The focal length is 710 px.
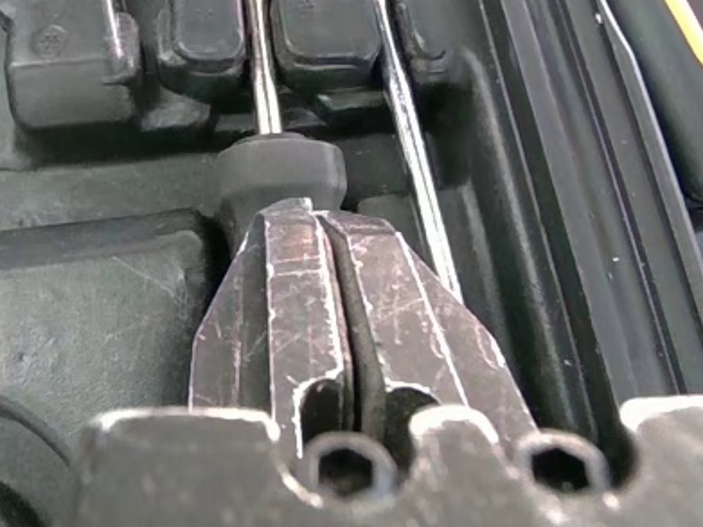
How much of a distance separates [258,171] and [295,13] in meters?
0.03

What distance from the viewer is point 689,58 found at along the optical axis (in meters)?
0.13

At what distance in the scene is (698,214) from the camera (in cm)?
12.4

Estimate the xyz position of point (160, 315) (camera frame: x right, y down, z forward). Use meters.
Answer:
(-0.028, 0.008, 0.104)

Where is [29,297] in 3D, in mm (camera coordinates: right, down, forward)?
(-47, 5, 101)

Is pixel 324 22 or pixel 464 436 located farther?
pixel 324 22

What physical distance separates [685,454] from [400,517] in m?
0.02

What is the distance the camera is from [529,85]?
12.0 centimetres

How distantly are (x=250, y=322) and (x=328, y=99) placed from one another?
0.06 m

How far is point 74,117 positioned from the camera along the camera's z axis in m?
0.12

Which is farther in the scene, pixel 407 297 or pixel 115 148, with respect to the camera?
pixel 115 148

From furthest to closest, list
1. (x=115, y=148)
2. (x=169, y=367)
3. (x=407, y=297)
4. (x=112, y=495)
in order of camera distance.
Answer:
(x=115, y=148)
(x=169, y=367)
(x=407, y=297)
(x=112, y=495)

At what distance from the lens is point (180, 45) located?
116mm

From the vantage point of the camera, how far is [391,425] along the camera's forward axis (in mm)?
68

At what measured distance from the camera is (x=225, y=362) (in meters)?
0.07

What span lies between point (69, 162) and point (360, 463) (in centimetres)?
8.8

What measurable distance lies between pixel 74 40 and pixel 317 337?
0.08 meters

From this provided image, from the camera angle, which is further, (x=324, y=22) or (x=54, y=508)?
(x=324, y=22)

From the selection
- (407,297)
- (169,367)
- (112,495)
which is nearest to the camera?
(112,495)

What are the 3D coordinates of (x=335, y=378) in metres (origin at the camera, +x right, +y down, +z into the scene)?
(-0.002, 0.010, 0.066)

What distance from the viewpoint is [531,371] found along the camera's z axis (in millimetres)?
118

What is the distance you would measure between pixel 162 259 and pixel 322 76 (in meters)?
0.04

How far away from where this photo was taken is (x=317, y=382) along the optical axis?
6.5 cm
